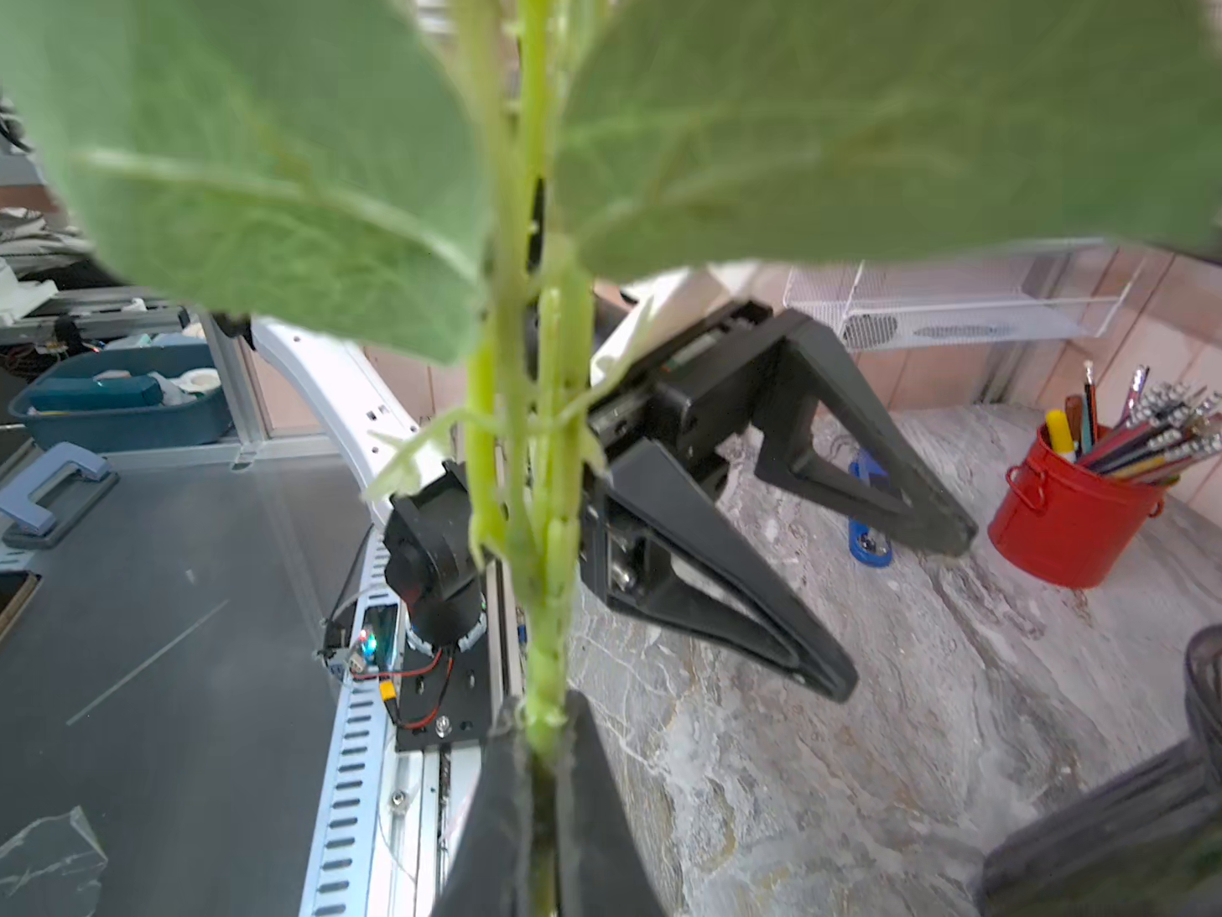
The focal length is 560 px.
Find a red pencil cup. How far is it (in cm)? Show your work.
Position in the image: (1068, 516)
Edge pixels: (1038, 577), (1092, 473)
Size in the image = √((1092 − 1038)² + (577 − 473)²) = 117 px
Actual size ≈ 10.8 cm
Distance = focal length × actual size ÷ size in the image = 560 × 10.8 ÷ 117 = 51.7 cm
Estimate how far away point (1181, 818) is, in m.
0.232
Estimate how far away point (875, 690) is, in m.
0.446
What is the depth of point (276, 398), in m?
0.714
